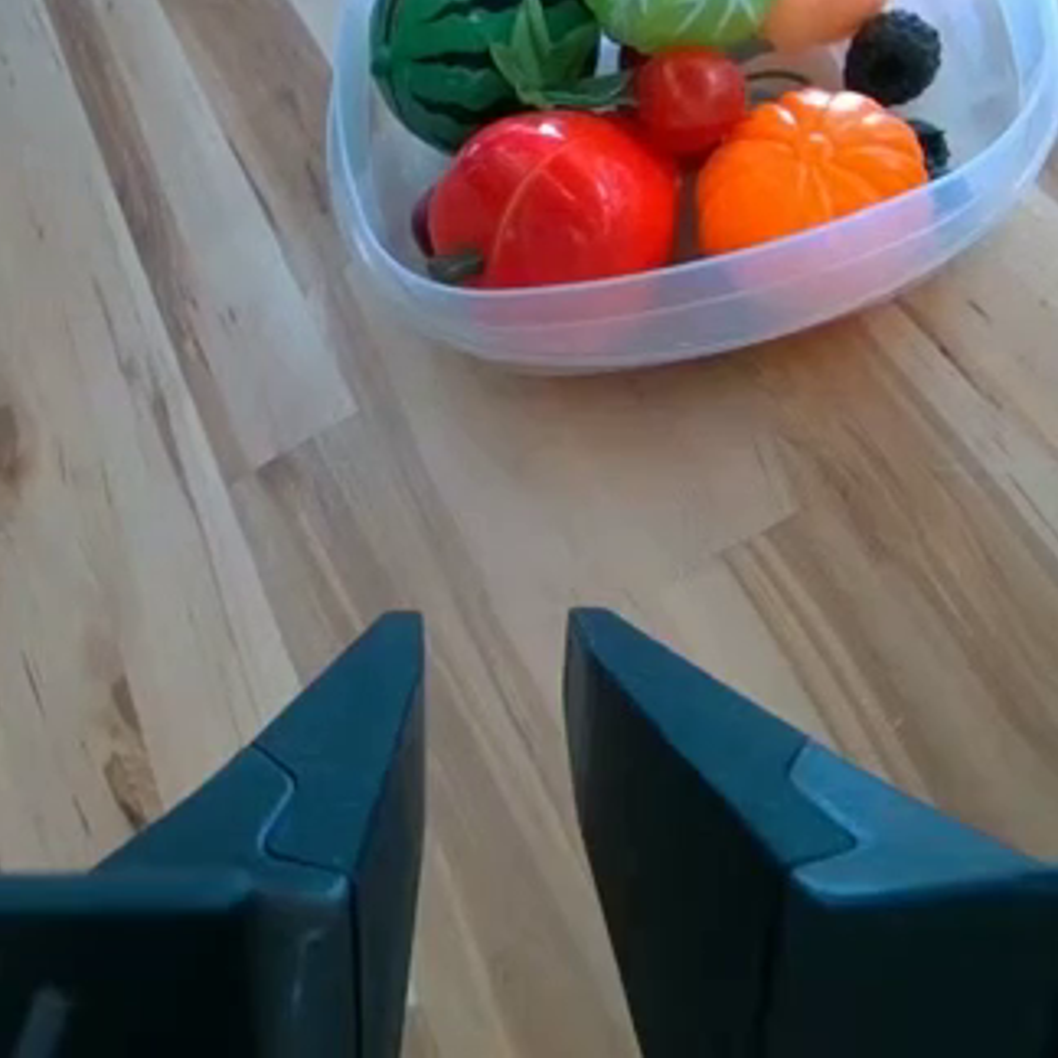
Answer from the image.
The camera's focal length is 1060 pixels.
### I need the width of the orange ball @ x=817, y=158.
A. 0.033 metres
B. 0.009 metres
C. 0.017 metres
A. 0.033 metres

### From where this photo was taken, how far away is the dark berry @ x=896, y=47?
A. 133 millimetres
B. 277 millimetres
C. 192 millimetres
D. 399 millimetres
B. 277 millimetres

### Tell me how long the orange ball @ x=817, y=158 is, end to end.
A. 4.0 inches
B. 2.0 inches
B. 2.0 inches

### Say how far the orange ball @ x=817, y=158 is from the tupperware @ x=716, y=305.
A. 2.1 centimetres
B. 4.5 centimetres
B. 4.5 centimetres

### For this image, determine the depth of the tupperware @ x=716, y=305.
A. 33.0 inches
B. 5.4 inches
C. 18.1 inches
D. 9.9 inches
D. 9.9 inches

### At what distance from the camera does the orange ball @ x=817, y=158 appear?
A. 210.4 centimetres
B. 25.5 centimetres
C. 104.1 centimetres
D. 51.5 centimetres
B. 25.5 centimetres

